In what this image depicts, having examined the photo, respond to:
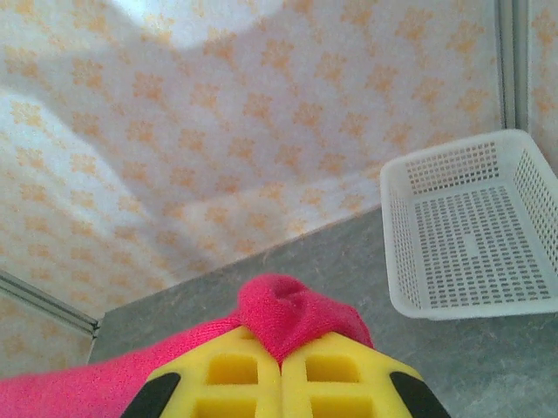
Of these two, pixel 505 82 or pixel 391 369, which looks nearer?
pixel 391 369

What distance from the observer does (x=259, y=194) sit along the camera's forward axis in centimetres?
74.6

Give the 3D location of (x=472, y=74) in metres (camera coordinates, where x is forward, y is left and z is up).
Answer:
(0.599, -0.338, 0.234)

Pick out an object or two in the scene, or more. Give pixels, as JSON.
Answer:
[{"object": "white mesh basket", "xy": [471, 226]}]

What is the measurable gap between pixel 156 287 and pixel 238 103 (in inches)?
23.39

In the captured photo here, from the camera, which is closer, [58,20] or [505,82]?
[58,20]

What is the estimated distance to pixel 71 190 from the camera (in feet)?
2.30

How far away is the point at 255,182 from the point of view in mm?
723

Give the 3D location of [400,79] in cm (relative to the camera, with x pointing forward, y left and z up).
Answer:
(59.5, -20.7, 22.2)

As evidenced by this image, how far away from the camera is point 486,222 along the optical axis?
2.057ft

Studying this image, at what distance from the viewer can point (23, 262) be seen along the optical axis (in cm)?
83.1

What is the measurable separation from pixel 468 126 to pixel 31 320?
1.15m

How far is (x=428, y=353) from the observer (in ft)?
1.77

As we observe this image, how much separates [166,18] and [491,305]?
0.61 m

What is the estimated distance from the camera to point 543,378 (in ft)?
1.50

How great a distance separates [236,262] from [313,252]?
0.22m

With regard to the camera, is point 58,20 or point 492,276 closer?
point 58,20

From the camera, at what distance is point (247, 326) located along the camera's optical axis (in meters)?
0.08
